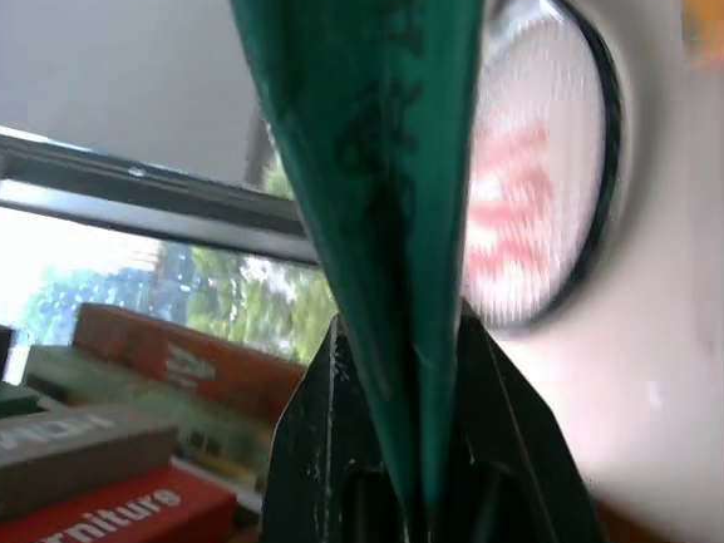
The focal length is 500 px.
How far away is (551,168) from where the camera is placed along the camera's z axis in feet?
1.34

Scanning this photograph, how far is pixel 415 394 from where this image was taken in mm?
64

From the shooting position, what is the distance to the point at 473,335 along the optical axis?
2.92 inches

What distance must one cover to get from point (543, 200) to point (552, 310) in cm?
9.3

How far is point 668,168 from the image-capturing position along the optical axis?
325 millimetres

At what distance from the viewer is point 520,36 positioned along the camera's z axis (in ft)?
1.52

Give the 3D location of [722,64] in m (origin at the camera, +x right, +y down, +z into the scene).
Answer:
(0.218, -0.126, 0.305)

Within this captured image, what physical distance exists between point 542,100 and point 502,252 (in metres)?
0.14

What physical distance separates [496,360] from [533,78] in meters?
0.43

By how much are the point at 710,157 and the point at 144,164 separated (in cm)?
73.8

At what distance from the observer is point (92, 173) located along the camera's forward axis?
2.490ft

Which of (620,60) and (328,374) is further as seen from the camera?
(620,60)

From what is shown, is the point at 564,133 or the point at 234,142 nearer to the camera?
the point at 564,133

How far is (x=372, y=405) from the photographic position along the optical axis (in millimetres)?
63

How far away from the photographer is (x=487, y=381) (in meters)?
0.07

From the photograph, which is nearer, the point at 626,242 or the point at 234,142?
the point at 626,242

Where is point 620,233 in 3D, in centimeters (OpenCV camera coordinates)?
(18.0, -2.6, 34.8)

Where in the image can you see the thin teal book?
[379, 168]
